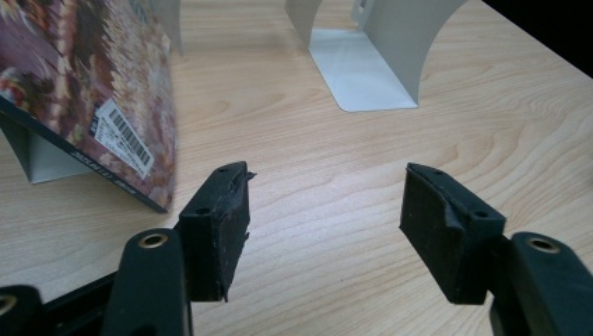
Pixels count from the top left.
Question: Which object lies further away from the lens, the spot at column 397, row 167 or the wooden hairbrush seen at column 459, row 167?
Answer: There isn't a wooden hairbrush in this view.

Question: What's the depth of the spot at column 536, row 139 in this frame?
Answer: 0.308 m

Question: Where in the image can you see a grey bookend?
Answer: column 35, row 158

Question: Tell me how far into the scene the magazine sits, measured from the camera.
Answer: 0.145 m

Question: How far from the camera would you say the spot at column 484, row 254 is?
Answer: 0.070 m

